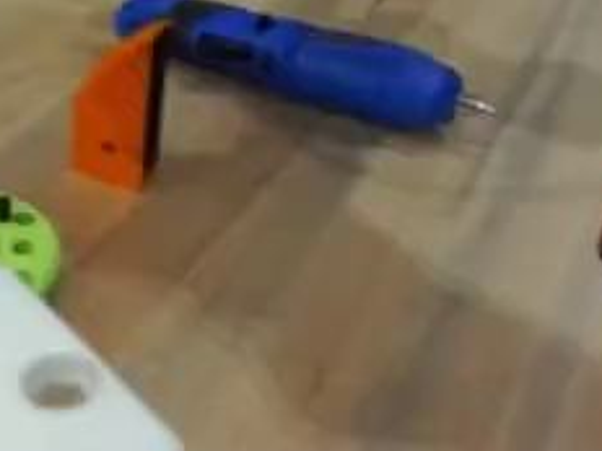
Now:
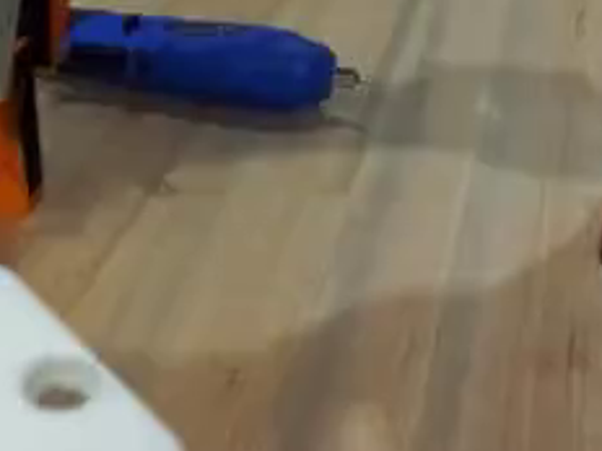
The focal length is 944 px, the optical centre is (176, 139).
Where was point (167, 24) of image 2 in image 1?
[298, 28]
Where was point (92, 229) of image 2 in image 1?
[197, 215]
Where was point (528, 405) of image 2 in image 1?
out of view
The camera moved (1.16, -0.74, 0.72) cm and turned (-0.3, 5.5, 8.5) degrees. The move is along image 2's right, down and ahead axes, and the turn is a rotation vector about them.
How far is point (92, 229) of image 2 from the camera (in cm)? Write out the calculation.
Same point in image 1: (197, 215)
Lens distortion: small
Without the rotation = (197, 215) rotated by (0.3, -5.5, -8.5) degrees = (117, 213)
Parallax in x = 117 - 92 = 25 px
Pixels from centre = 117 - 176 = -59 px
Depth = (focal length × move right - pixels from centre × move ahead) / parallax = (944 × 1.16 - (-59) × 0.72) / 25 = (1095.04 - (-42.48)) / 25 = 1137.52 / 25 = 45.5 cm
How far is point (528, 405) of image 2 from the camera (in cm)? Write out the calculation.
Same point in image 1: out of view, so can't triangulate
Depth by eye ≈ 36.3 cm
